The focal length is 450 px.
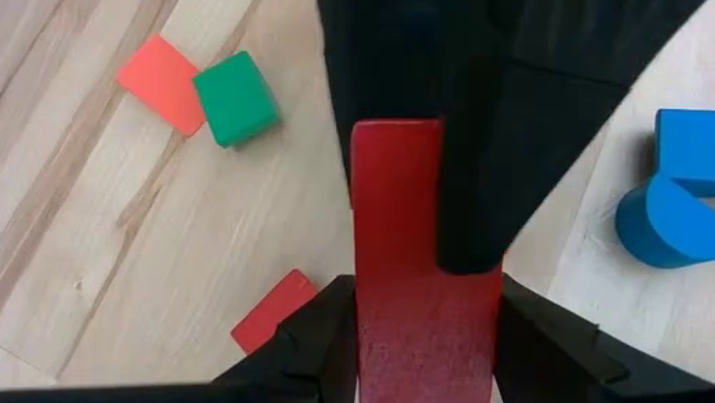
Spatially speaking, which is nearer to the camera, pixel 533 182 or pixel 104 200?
pixel 533 182

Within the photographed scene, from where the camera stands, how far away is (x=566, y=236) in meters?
0.185

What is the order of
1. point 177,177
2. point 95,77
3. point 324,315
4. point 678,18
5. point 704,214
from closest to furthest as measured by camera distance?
point 678,18
point 324,315
point 704,214
point 177,177
point 95,77

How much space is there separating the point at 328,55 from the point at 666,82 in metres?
0.179

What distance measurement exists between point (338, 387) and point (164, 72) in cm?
19.2

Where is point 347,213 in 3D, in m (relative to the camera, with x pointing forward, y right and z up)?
(0.207, -0.004, -0.005)

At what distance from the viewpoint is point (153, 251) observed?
22.1cm

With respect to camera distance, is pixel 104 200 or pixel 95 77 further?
pixel 95 77

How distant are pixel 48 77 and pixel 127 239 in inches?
4.38

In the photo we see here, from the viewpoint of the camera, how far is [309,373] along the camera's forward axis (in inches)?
2.41

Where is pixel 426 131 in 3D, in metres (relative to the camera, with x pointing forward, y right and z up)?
(0.081, 0.013, 0.012)

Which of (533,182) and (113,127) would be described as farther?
(113,127)

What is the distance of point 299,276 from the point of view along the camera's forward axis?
0.599ft

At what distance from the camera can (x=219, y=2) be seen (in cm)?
25.2

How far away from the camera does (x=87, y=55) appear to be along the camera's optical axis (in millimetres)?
260

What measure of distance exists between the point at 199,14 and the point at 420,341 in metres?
0.229

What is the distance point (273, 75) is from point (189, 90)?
41 mm

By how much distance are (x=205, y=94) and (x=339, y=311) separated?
0.161 metres

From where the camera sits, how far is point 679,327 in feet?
0.551

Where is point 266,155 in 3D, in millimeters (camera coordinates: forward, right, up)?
(222, -44, 22)

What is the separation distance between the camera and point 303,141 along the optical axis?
0.724 ft

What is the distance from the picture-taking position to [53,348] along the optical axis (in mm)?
218

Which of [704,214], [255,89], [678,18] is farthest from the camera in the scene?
[255,89]
